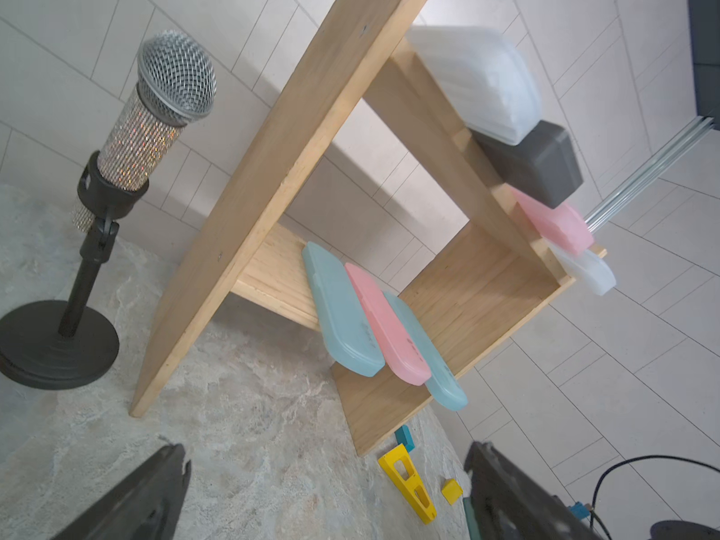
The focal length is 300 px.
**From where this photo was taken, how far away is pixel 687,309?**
71.1 cm

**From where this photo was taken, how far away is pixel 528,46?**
58.8 cm

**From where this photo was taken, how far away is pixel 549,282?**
44.1 cm

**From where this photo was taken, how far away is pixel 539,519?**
6.3 cm

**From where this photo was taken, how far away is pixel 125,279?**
42.4 cm

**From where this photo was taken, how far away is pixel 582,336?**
79.8 cm

